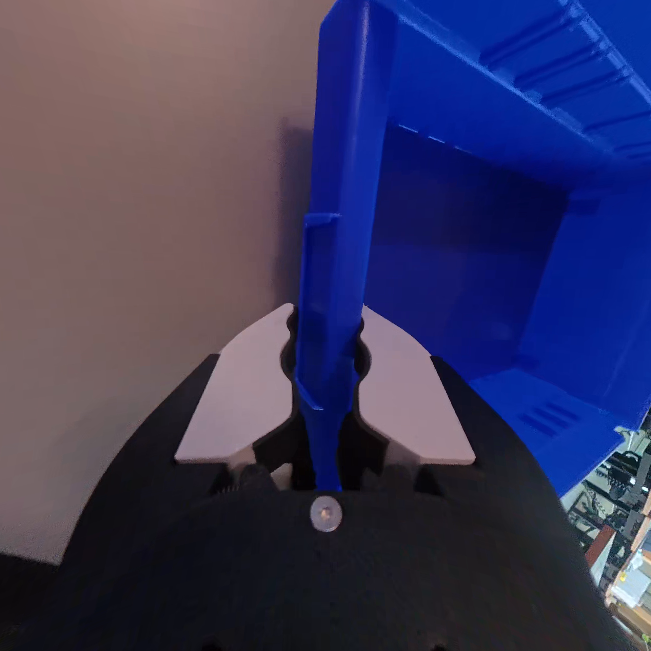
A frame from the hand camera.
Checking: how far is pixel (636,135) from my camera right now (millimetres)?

About 154 millimetres

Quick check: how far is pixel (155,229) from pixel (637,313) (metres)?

About 0.344 metres

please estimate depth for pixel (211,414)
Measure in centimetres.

About 7.3 centimetres

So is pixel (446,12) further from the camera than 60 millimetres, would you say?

Yep

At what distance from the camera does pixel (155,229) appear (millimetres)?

About 109 millimetres

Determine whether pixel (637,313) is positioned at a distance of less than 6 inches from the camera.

Nope

